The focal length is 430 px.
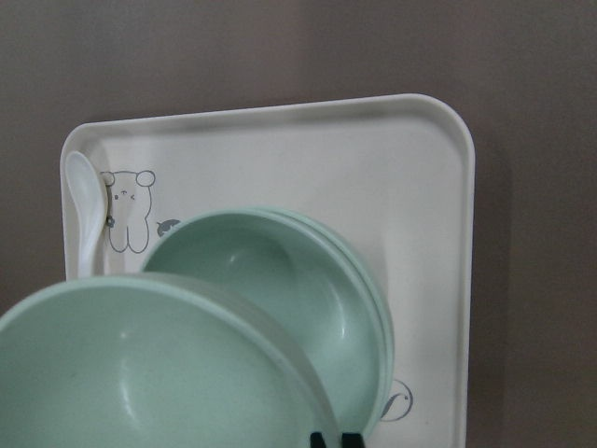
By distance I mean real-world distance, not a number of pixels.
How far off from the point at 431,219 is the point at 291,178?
86 millimetres

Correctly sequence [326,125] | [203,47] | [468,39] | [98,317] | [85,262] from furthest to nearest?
[85,262] > [203,47] > [326,125] > [468,39] > [98,317]

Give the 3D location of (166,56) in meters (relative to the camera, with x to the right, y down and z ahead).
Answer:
(-0.093, -0.116, 0.301)

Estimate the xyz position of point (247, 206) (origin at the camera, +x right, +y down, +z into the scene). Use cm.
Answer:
(-3.4, -1.0, 27.9)

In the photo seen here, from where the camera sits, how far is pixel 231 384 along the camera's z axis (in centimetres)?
19.3

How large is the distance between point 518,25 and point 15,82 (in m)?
0.40

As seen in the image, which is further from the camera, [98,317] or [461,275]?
[461,275]

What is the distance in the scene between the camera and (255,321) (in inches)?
7.81

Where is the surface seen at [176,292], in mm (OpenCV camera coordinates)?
(-53, 30, 184)

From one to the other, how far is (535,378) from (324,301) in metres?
0.11

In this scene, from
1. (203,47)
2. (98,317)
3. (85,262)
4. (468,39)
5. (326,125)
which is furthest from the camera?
(85,262)

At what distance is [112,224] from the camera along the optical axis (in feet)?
1.09

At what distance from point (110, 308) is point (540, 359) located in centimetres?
20.5

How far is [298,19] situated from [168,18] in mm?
101

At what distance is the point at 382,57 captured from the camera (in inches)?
9.25

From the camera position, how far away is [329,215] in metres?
0.26

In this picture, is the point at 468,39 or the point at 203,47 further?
the point at 203,47

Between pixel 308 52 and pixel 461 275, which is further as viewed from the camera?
pixel 308 52

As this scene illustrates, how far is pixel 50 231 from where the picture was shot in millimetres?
373

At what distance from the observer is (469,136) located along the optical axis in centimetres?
21.1

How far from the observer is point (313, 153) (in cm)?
25.6

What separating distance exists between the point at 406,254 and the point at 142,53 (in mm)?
233

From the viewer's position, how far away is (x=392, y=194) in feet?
0.78
